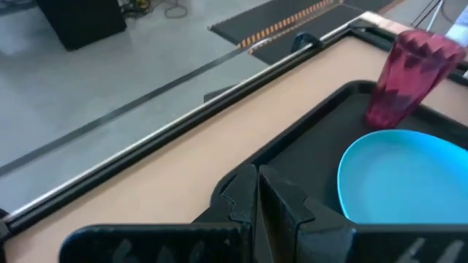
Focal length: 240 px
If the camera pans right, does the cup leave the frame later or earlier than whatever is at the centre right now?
Later.

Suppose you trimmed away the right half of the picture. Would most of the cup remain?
No.

